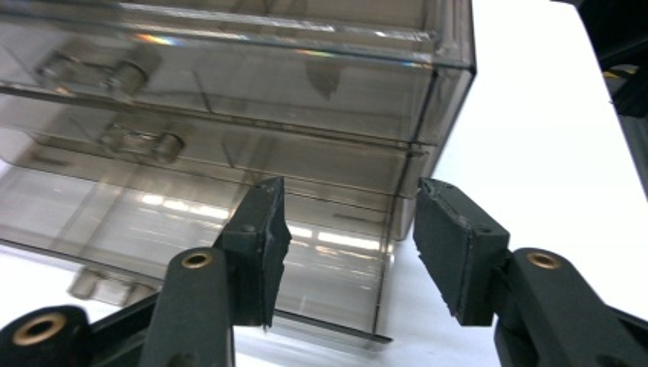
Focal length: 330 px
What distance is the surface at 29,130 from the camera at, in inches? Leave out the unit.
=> 6.3
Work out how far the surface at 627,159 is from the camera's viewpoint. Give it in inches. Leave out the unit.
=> 7.6
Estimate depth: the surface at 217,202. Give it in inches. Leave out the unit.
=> 7.1
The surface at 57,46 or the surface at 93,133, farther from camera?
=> surface at 93,133
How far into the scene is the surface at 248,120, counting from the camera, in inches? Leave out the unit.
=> 4.7
